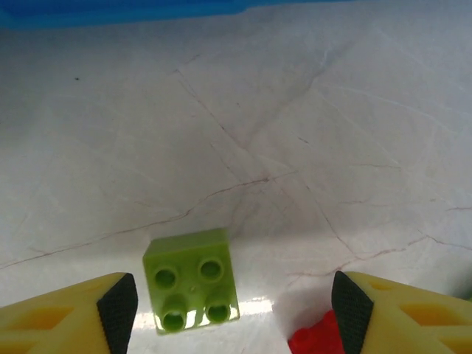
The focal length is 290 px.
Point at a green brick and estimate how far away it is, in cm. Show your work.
Position in the image: (187, 267)
Opposite edges: (182, 234), (198, 327)
Apparent size = √((198 − 182)² + (327 − 234)²) = 94 px
Physical size ≈ 3.5 cm
Depth = focal length × physical size / apparent size = 290 × 3.5 / 94 = 10.8 cm
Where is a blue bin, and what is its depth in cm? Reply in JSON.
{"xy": [18, 14], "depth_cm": 8.2}
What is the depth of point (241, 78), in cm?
11.9
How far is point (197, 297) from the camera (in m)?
0.107
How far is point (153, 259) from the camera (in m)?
0.104
